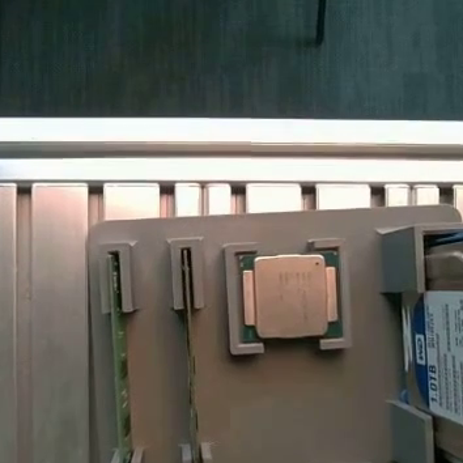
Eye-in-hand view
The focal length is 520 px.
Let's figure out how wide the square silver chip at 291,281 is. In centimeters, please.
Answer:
Around 3.8 centimeters across.
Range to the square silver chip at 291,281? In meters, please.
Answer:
Roughly 0.268 meters.
